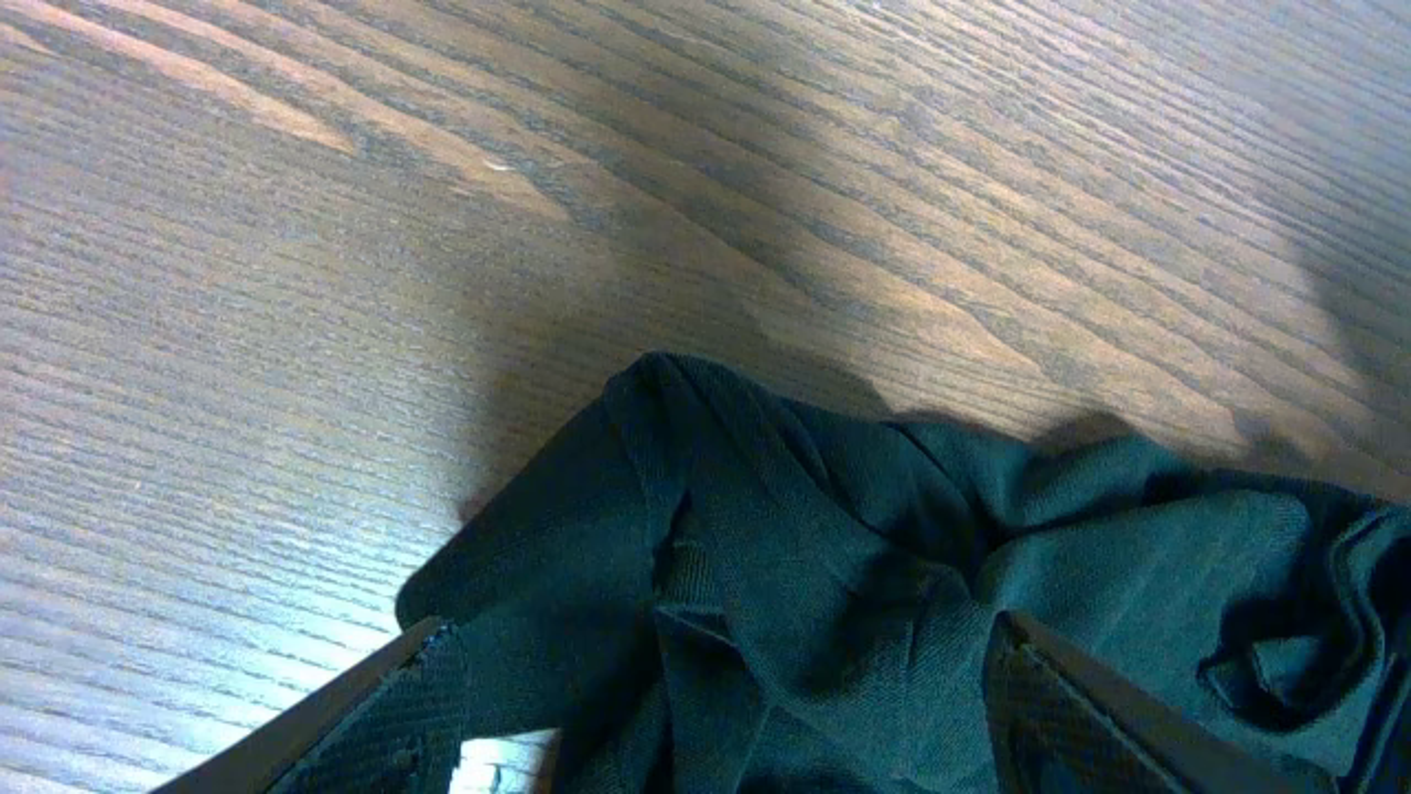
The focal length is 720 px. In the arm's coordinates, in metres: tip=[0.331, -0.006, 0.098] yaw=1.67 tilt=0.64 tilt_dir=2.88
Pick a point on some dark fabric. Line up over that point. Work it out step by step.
Dark fabric: pixel (741, 565)
Going straight down, the gripper lands at: (618, 577)
Gap right in the image ≈ 0.031 m
Gap up in the image ≈ 0.003 m
Image right, in the arm's axes = (cos(yaw), sin(yaw)) = (cos(1.67), sin(1.67)) = (-0.099, 0.995)
Image up, in the arm's axes = (-sin(yaw), cos(yaw)) = (-0.995, -0.099)
Move = gap right × image right + gap up × image up = 0.031 × (-0.099, 0.995) + 0.003 × (-0.995, -0.099) = (-0.006, 0.031) m
New position = tip + move = (0.331, -0.006) + (-0.006, 0.031) = (0.325, 0.025) m
Length of the move = √((-0.006)² + 0.031²) = 0.032 m
Lined up already (within 0.02 m)? 0.032 ≥ 0.02, so no
